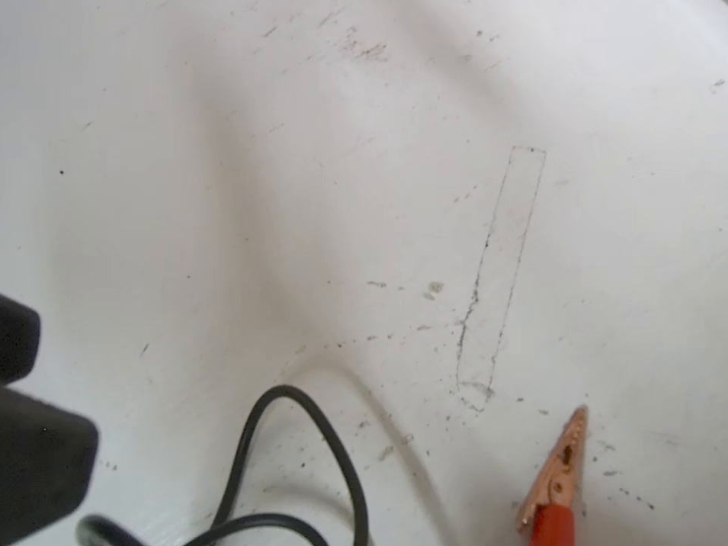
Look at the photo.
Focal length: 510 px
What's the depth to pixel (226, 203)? 20.4cm.
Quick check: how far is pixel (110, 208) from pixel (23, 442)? 15.3cm.
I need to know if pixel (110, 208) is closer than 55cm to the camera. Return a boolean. True
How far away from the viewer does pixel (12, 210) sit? 23.4cm.
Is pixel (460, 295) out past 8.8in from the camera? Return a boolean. False
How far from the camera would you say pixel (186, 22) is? 26.5cm.
